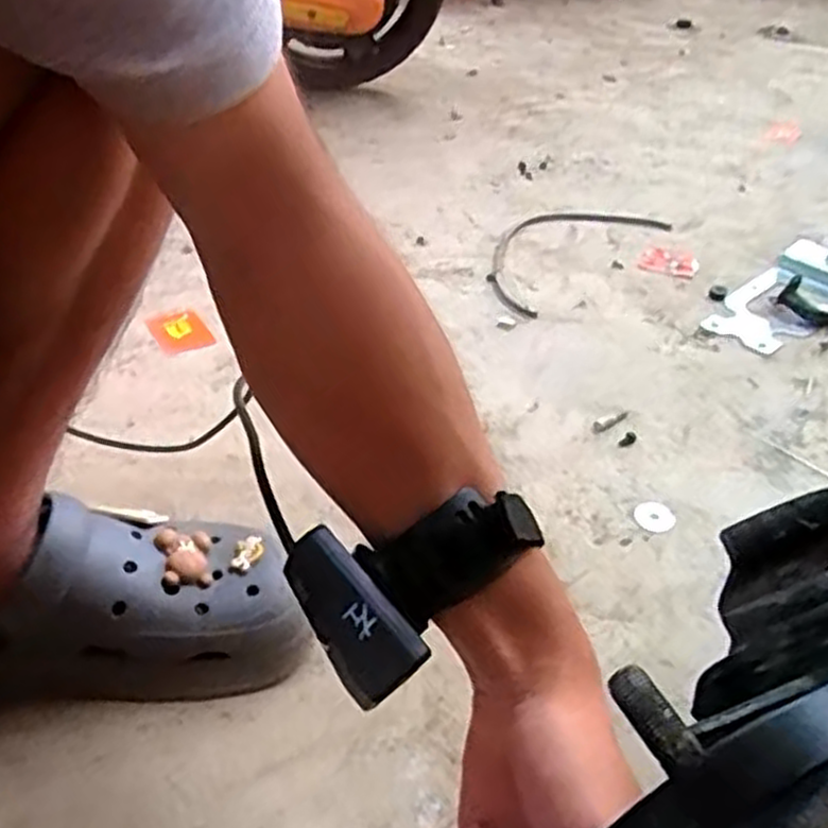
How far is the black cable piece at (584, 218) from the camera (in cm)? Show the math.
Endpoints: (510, 310), (652, 218)
True size ~ 20.6 cm
Apparent size = sqrt((652 - 510)**2 + (310 - 218)**2) = 169 px
Focal length ~ 830 px
Depth = focal length * true size / apparent size = 830 * 20.6 / 169 = 101.2 cm
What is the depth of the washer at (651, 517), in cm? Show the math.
Endpoints: (633, 518), (676, 518)
True size ~ 3.3 cm
Apparent size = 676 - 633 = 43 px
Depth = focal length * true size / apparent size = 830 * 3.3 / 43 = 63.7 cm
